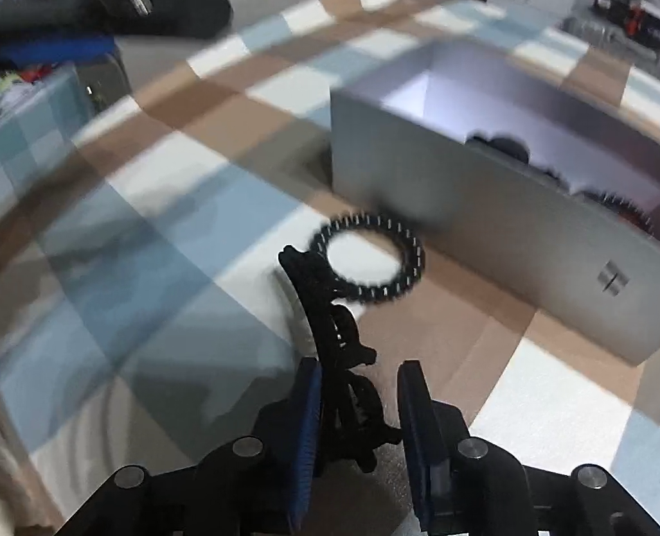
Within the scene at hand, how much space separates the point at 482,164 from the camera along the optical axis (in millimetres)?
137

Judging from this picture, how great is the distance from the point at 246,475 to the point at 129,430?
98 mm

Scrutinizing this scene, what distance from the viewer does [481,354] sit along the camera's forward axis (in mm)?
153

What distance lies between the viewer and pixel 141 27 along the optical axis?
8.0 cm

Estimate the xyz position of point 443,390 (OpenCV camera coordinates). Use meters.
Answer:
(0.044, 0.048, 0.145)

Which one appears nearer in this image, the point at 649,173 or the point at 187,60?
the point at 649,173

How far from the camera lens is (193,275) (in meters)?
0.18

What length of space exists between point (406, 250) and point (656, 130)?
312 mm

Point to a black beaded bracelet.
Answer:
(368,259)

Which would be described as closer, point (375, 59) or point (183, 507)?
point (183, 507)

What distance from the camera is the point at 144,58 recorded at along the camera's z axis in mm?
309

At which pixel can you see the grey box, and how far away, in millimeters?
(518, 214), 140 millimeters

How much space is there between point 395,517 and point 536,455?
0.06m

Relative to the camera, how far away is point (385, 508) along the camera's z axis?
0.12 m

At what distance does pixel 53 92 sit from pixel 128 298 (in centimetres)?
70.6

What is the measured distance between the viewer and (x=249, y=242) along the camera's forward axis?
19.4cm

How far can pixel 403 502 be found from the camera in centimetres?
12.0

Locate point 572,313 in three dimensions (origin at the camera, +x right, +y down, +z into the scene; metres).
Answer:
(0.105, 0.020, 0.149)

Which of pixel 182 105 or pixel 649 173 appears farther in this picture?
pixel 182 105
